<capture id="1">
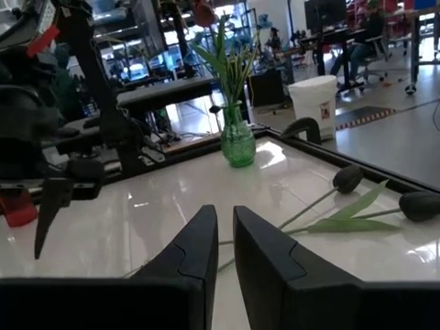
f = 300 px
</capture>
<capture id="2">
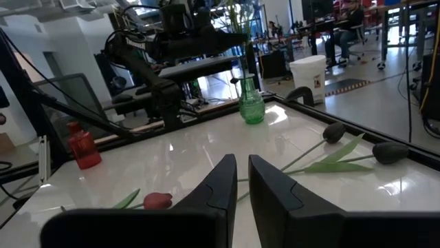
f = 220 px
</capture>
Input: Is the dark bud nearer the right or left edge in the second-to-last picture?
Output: right
